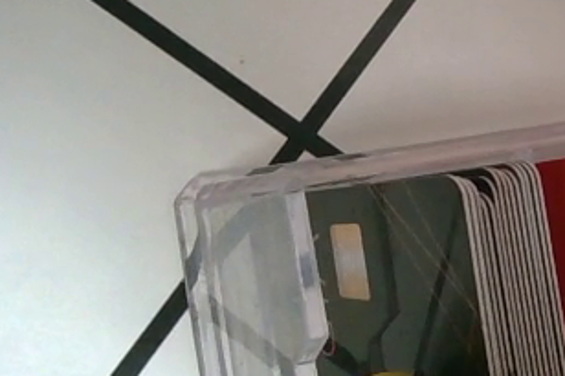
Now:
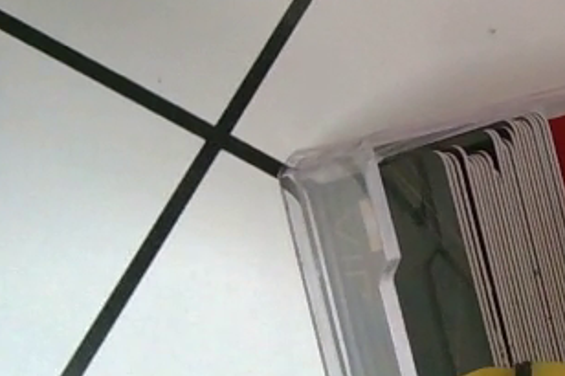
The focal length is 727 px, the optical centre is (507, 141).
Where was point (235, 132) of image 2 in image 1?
[323, 132]
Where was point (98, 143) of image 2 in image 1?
[159, 126]
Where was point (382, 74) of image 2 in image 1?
[489, 83]
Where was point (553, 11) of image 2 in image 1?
out of view
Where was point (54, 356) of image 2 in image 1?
out of view
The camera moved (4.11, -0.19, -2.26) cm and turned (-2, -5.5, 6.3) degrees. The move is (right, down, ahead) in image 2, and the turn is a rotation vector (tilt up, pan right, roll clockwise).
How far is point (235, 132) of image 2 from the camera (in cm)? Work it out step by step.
In image 1: (323, 132)
Lens distortion: small
Without the rotation = (323, 132) rotated by (2, 5.5, -6.3) degrees = (394, 123)
Shift in x = 394 − 235 = 159 px
Pixels from centre = 394 − 507 = -113 px
Depth = (focal length × move right − pixels from centre × move ahead) ÷ shift = (727 × 4.11 − (-113) × (-2.26)) ÷ 159 = (2987.97 − 255.38) ÷ 159 = 2732.59 ÷ 159 = 17.2 cm
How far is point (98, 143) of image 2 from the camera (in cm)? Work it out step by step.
In image 1: (159, 126)
Lens distortion: small
Without the rotation = (159, 126) rotated by (2, 5.5, -6.3) degrees = (240, 135)
Shift in x = 240 − 98 = 142 px
Pixels from centre = 240 − 507 = -267 px
Depth = (focal length × move right − pixels from centre × move ahead) ÷ shift = (727 × 4.11 − (-267) × (-2.26)) ÷ 142 = (2987.97 − 603.42) ÷ 142 = 2384.55 ÷ 142 = 16.8 cm
